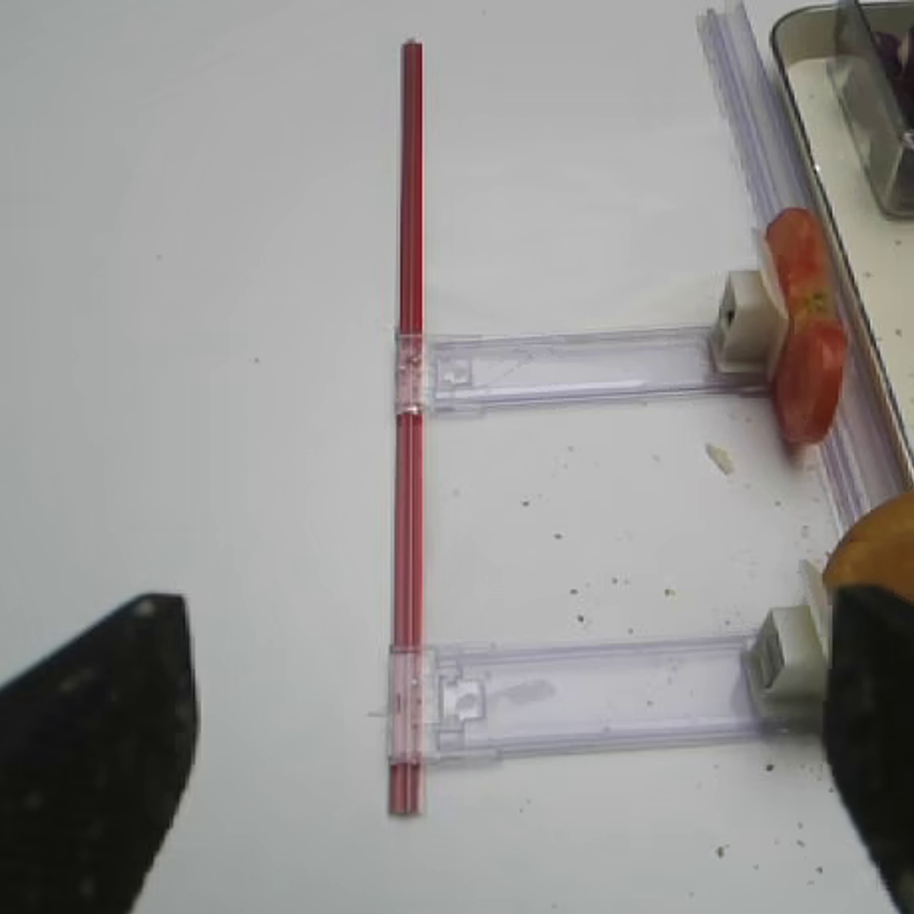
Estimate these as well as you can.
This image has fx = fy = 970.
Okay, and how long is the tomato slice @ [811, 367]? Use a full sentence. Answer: The actual length of the tomato slice @ [811, 367] is close to 44 mm.
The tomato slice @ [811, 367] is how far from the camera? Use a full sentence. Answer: The picture puts the tomato slice @ [811, 367] at a depth of 351 mm.
